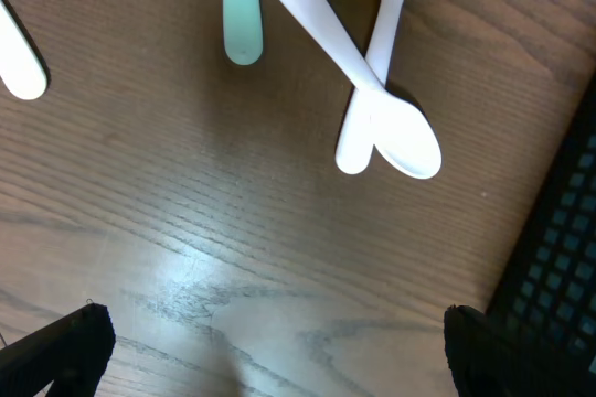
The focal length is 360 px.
If I poke the long white handle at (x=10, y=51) on its left side, will it slide toward the centre of the photo? Answer: Yes
If you covered the half of the photo that doesn't show the long white handle, which half would stay visible, left or right? Answer: Left
